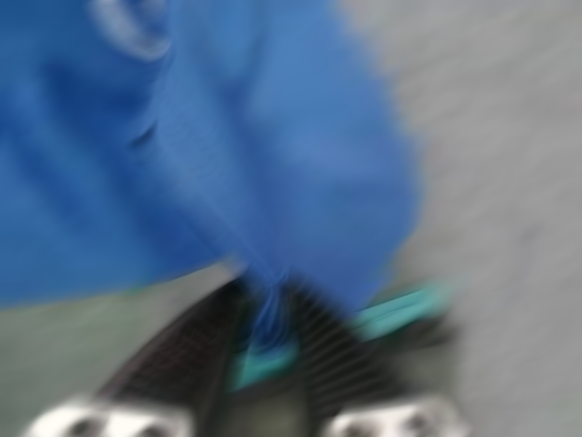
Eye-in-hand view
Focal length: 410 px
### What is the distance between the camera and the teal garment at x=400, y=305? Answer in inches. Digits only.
11.1

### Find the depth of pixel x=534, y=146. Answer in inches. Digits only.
11.9

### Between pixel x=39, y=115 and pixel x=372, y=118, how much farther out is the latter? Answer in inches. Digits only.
2.1

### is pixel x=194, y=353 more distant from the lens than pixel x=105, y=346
no

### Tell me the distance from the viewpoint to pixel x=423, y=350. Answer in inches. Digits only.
10.4

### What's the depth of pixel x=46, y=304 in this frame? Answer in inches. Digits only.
8.4

